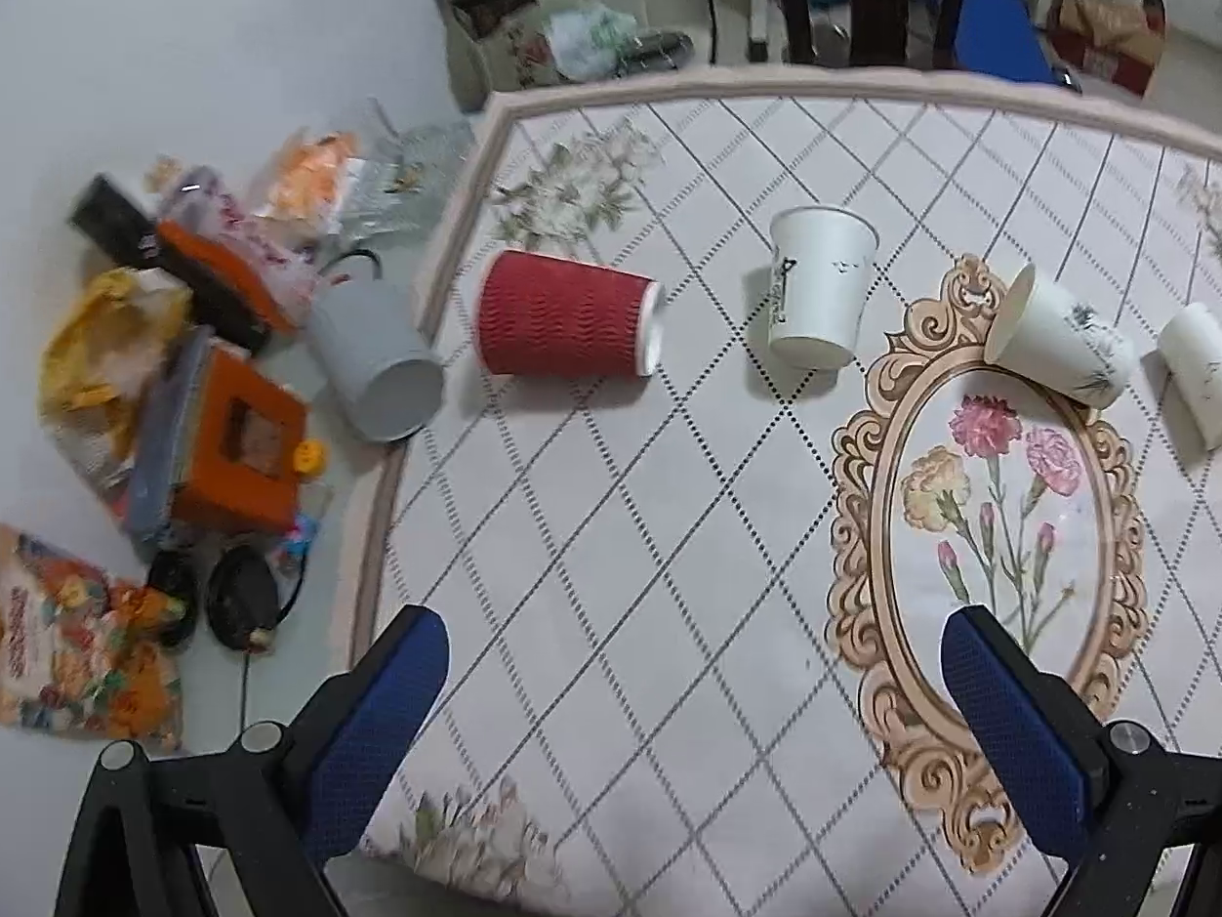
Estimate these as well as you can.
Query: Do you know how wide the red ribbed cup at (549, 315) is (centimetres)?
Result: It's about 7.3 centimetres across.
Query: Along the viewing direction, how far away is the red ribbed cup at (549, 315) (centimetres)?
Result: Its depth is about 35.1 centimetres.
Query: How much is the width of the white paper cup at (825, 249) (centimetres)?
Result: 6.0 centimetres wide.
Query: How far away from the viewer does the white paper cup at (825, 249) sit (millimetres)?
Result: Its depth is about 345 millimetres.
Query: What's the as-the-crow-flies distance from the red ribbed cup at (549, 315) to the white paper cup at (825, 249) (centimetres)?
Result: approx 17.2 centimetres
